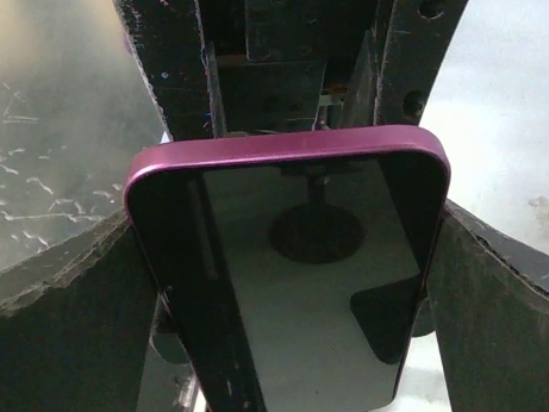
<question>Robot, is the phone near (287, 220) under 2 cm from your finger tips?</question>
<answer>nope</answer>
